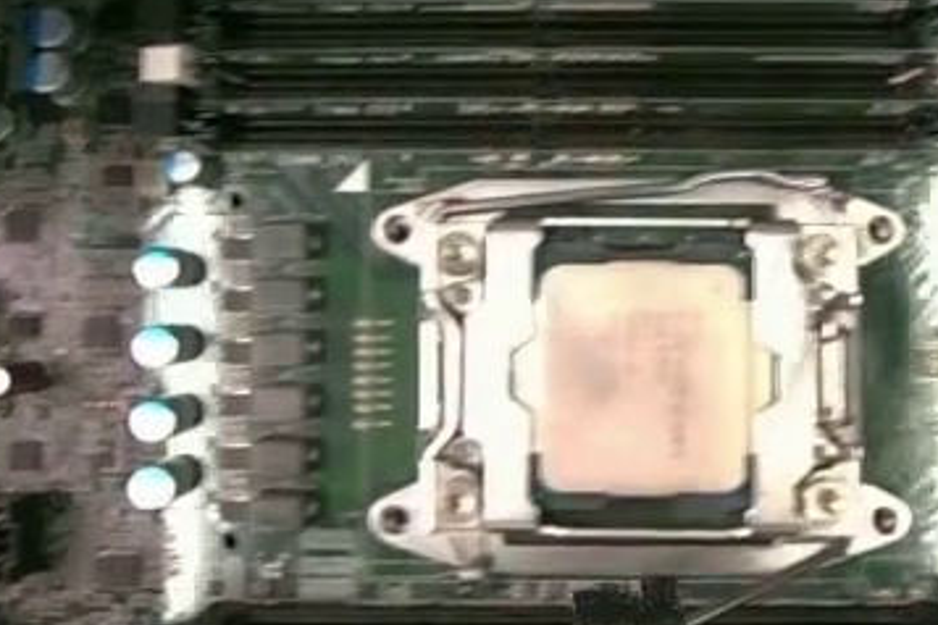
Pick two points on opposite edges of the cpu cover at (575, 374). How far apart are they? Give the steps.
Real span ≈ 8.2 cm
Edges: (422, 376), (859, 372)
Span in the image = √((859 − 422)² + (376 − 372)²) = 437 px
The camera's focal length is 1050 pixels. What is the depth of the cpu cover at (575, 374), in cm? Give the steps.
Distance from the camera = focal length × real span ÷ span in the image = 1050 × 8.2 ÷ 437 = 19.7 cm
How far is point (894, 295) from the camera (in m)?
0.203
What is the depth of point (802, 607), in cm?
19.7
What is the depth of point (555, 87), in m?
0.204
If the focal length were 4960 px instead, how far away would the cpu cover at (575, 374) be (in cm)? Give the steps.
Distance from the camera = focal length × real span ÷ span in the image = 4960 × 8.2 ÷ 437 = 93.1 cm
